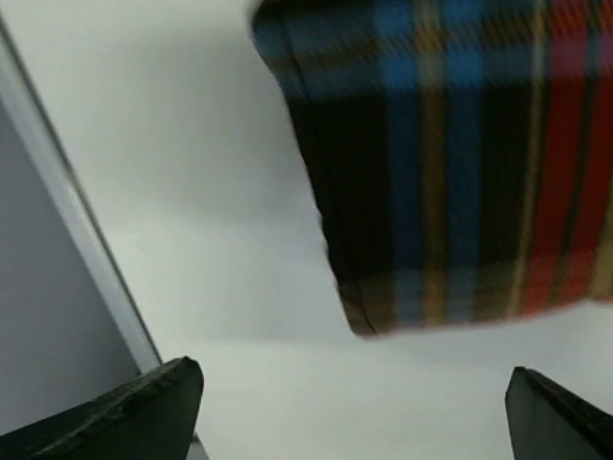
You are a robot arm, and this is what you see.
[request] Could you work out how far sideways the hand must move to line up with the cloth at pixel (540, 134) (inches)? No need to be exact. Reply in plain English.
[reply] The arm's lateral step to align the jaws with the cloth at pixel (540, 134) is 2 in right.
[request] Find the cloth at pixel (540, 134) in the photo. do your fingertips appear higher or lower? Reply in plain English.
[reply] In the photo, the fingertips appear lower than the cloth at pixel (540, 134).
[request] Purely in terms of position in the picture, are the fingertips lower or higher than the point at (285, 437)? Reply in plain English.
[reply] In the picture, the fingertips appear higher than the point at (285, 437).
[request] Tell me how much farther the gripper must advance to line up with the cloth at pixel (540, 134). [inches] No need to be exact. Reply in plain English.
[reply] Measured along the approach axis, the fingertips are short of the cloth at pixel (540, 134) by 2 in.
